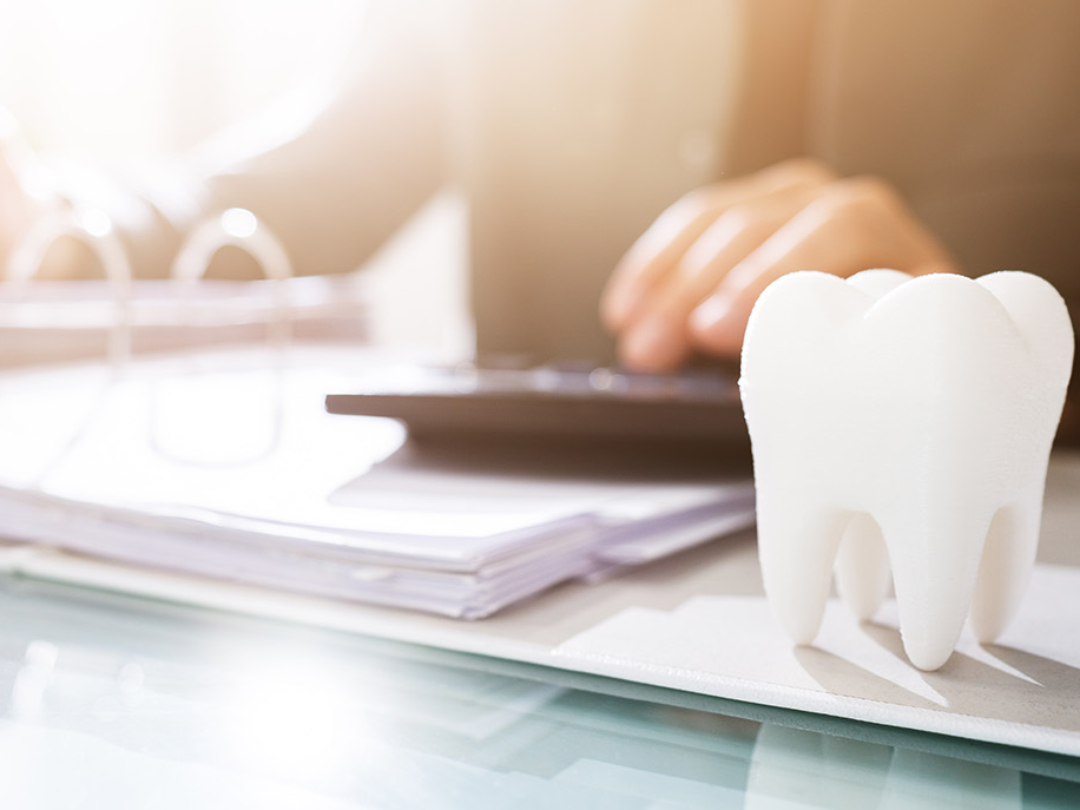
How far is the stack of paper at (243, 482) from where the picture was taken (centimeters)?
about 36.1 cm
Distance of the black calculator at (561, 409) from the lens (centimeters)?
about 41.3 cm
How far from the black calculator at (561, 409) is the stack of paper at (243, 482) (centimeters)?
about 10.4 cm
